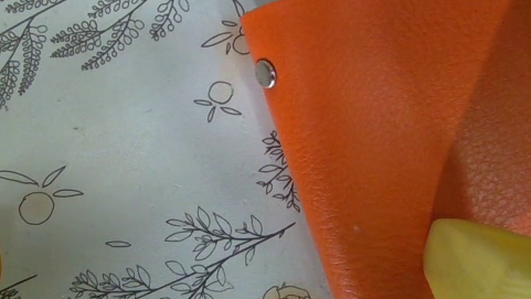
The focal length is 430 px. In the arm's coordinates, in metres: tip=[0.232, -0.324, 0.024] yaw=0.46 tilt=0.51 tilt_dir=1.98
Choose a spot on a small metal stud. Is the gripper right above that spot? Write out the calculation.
Small metal stud: at (264, 71)
Where the gripper would land: (210, 233)
Gap right in the image ~ 0.011 m
Gap up in the image ~ 0.038 m
Image right, in the arm's axes = (cos(yaw), sin(yaw)) = (cos(0.46), sin(0.46)) = (0.896, 0.444)
Image up, in the arm's axes = (-sin(yaw), cos(yaw)) = (-0.444, 0.896)
Move = gap right * image right + gap up * image up = 0.011 * (0.896, 0.444) + 0.038 * (-0.444, 0.896) = (-0.007, 0.039) m
Goal = tip + move = (0.232, -0.324) + (-0.007, 0.039) = (0.225, -0.285) m
Distance to move = sqrt((-0.007)**2 + 0.039**2) = 0.040 m
Lined up (within 0.02 m)? 0.040 >= 0.02, so no
